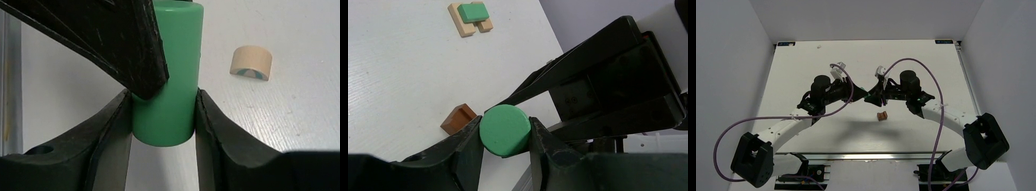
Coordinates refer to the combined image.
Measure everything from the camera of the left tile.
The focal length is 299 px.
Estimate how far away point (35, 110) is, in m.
0.351
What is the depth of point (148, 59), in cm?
10.9
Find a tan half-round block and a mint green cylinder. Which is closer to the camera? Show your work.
Tan half-round block: pixel (252, 64), depth ≈ 32.2 cm
Mint green cylinder: pixel (171, 59), depth ≈ 11.7 cm
Comparison: 11.7 < 32.2
Closer to the camera: mint green cylinder
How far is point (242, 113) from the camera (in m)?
0.321
